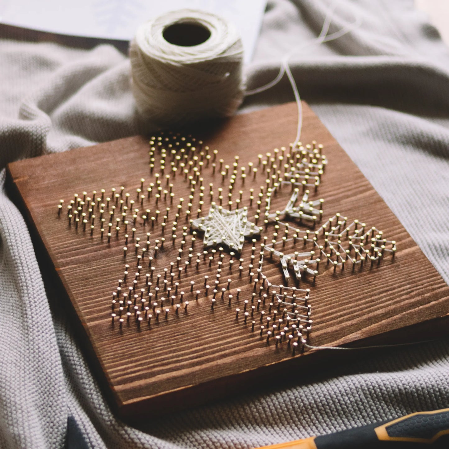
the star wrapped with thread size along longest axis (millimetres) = 38
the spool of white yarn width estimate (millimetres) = 74
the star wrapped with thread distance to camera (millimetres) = 448
